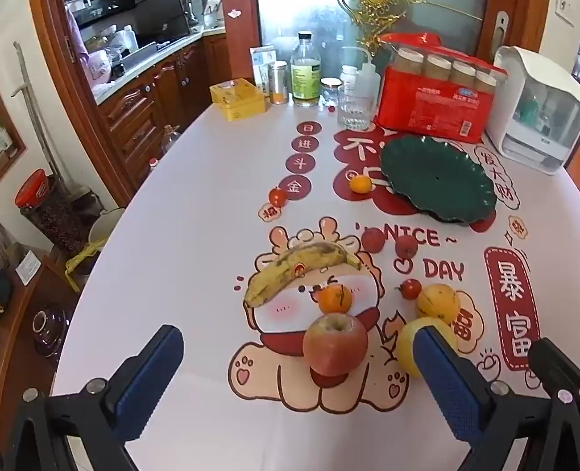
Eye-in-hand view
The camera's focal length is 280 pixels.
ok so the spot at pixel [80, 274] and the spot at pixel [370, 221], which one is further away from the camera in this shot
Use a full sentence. Between the spot at pixel [80, 274] and the spot at pixel [370, 221], the object deeper in the scene is the spot at pixel [80, 274].
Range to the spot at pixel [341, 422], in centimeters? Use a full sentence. From where the picture was taken, the spot at pixel [341, 422] is about 24.1cm away.
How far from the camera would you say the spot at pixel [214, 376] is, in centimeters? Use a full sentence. In camera coordinates, the spot at pixel [214, 376] has a depth of 27.7cm.
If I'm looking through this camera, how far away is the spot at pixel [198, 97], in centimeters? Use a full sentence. Seen from the camera, the spot at pixel [198, 97] lies at a depth of 182.9cm.
